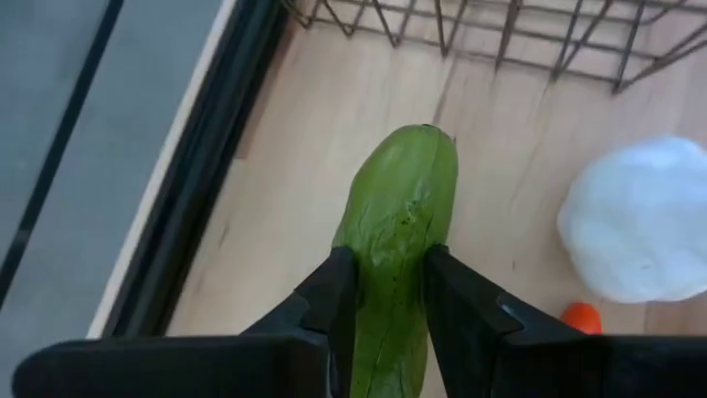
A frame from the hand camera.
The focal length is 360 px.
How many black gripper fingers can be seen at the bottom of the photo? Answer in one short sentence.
There are two black gripper fingers.
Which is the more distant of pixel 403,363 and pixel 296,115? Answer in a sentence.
I'd go with pixel 296,115.
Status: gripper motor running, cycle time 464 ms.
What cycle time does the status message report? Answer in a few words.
464 ms
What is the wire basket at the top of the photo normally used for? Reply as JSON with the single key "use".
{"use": "holding or storing items"}
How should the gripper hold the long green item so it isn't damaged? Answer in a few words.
Gently, without squeezing too hard.
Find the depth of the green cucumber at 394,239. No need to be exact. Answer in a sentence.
That's 10 cm.
